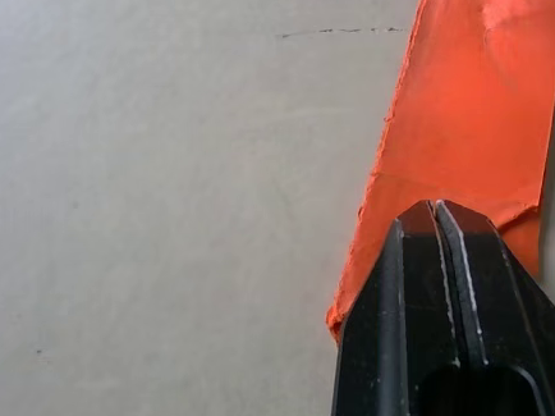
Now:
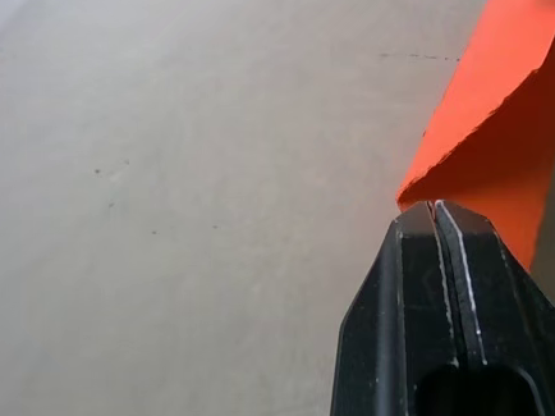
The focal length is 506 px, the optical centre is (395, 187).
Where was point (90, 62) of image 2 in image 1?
out of view
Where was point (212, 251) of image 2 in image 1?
[31, 349]
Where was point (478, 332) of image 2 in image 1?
on the gripper
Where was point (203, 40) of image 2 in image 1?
[17, 27]
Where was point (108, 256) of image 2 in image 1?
out of view
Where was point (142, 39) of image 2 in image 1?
out of view
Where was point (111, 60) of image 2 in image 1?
out of view
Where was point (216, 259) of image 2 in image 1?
[37, 361]
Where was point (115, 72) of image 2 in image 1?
out of view
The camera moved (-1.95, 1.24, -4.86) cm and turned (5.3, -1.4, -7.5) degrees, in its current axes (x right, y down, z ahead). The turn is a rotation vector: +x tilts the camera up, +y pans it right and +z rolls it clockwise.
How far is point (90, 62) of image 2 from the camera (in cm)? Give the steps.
Match in image 1: out of view, so can't triangulate
Depth ≈ 17.6 cm
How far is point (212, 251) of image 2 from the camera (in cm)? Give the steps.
Match in image 1: (31, 349)
Lens distortion: too large to triangulate
Depth ≈ 14.3 cm
